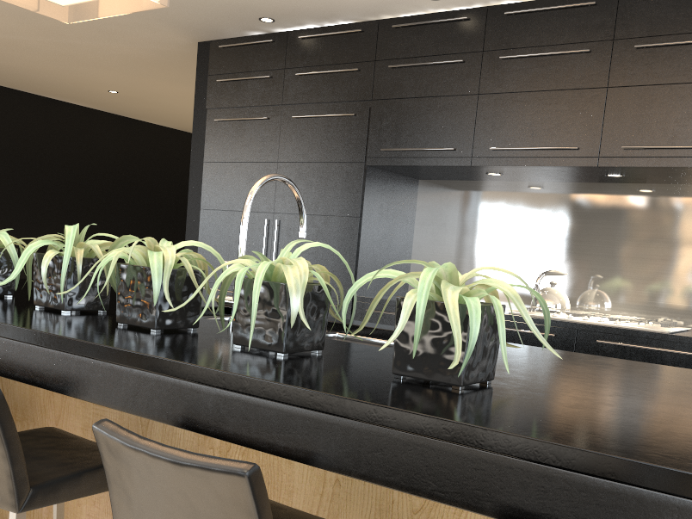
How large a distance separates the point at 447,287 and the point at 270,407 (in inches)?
13.8

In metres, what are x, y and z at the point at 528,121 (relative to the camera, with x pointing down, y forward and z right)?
(-0.74, 4.27, 0.99)

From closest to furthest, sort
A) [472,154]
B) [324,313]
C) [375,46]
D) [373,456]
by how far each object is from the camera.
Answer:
[373,456]
[324,313]
[472,154]
[375,46]

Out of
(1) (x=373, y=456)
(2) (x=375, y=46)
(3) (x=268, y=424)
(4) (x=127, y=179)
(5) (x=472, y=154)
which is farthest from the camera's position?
(4) (x=127, y=179)

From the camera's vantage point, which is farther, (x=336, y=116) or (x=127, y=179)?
(x=127, y=179)

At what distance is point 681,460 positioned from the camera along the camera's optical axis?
3.01ft

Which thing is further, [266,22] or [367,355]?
[266,22]

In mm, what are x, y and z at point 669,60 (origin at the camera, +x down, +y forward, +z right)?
(-961, 3884, 1578)

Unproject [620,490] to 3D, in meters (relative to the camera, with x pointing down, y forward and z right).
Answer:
(0.28, 0.90, 0.33)

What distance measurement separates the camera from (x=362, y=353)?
1.68 meters

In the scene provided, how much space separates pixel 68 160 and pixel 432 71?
221 inches

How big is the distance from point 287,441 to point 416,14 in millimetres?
3961

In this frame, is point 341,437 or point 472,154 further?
point 472,154

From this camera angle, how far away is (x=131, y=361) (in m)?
1.41

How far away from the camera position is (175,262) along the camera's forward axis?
1805mm

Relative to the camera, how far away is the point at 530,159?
4248 millimetres

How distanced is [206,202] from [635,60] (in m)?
3.02

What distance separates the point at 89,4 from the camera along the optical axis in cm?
283

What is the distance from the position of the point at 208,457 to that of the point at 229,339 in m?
0.59

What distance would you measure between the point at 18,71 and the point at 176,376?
22.6 ft

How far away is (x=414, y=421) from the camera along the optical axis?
1065 mm

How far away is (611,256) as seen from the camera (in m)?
4.65

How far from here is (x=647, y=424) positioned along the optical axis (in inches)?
44.5
